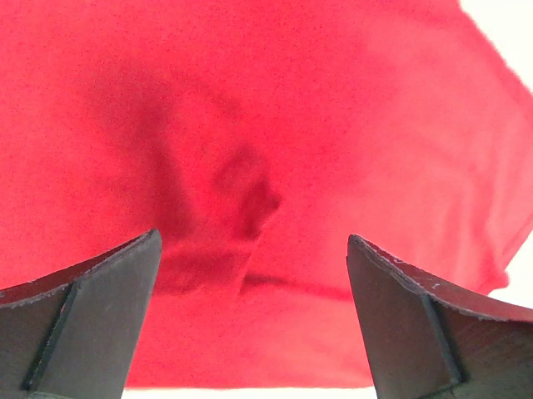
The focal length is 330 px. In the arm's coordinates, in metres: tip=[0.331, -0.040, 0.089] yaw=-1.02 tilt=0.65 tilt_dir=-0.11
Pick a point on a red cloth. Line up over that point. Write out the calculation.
Red cloth: at (371, 118)
Spot straight below the gripper: (207, 187)
Gap right in the picture: about 0.129 m
Gap up in the picture: about 0.039 m
Picture right, in the arm's axes = (cos(yaw), sin(yaw)) = (cos(-1.02), sin(-1.02)) = (0.523, -0.852)
Picture up, in the arm's axes = (-sin(yaw), cos(yaw)) = (0.852, 0.523)
Move = gap right * picture right + gap up * picture up = 0.129 * (0.523, -0.852) + 0.039 * (0.852, 0.523) = (0.101, -0.090) m
Goal = tip + move = (0.331, -0.040) + (0.101, -0.090) = (0.432, -0.130) m
Distance to move = sqrt(0.101^2 + (-0.090)^2) = 0.135 m
Lined up to begin with (within 0.02 m)? 0.135 >= 0.02, so no
